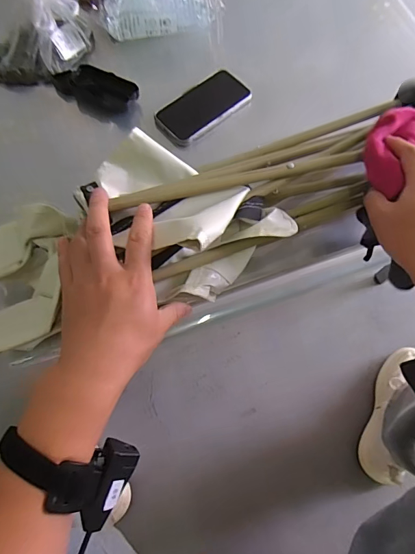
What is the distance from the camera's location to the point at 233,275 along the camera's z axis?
449mm

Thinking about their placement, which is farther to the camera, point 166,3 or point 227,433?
point 227,433

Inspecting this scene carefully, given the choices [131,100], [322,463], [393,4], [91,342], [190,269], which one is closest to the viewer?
[91,342]

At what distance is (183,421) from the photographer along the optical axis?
0.88 meters

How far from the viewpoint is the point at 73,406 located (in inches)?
12.16

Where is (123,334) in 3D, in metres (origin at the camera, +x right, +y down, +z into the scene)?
(-0.072, 0.050, 0.336)

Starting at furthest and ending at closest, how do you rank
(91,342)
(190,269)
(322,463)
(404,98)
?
(322,463), (404,98), (190,269), (91,342)

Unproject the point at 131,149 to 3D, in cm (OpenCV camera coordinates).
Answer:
(-8.8, -14.7, 45.2)

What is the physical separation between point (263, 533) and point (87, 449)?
0.68 m

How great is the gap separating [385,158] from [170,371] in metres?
0.66

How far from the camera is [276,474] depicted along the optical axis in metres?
0.87

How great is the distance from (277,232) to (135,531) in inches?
27.41

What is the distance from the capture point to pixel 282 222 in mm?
437

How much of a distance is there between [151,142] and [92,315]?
22.7 centimetres

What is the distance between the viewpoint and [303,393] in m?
0.93

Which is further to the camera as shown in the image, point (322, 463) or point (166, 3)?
point (322, 463)

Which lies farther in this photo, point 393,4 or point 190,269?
point 393,4

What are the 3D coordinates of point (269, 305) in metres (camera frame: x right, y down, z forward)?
(0.152, 0.070, 0.956)

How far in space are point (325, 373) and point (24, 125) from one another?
32.17 inches

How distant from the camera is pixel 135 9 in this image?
611mm

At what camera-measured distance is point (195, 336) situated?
930mm

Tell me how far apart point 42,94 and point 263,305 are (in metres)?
0.64

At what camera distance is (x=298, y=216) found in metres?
0.48
